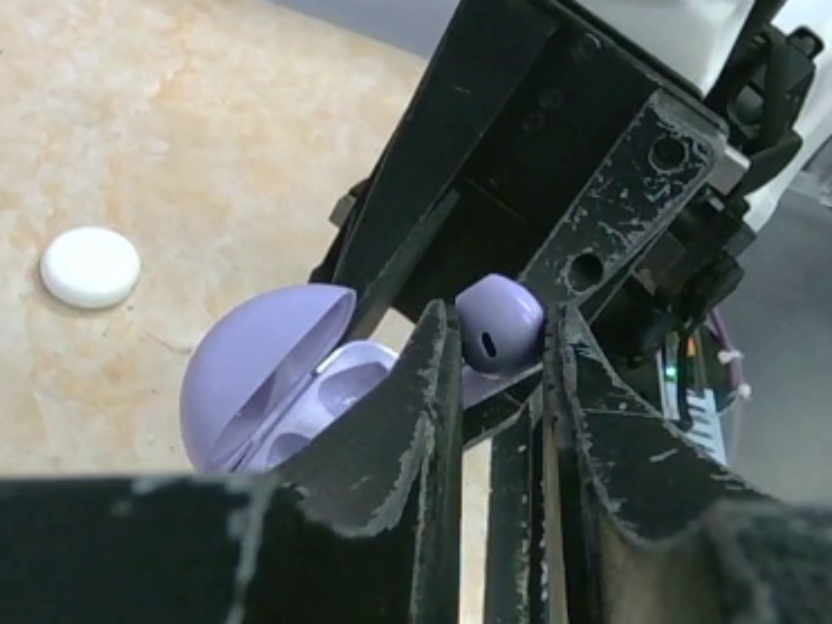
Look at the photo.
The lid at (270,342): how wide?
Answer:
2 centimetres
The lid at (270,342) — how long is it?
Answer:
4 centimetres
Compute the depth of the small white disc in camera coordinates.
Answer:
46 centimetres
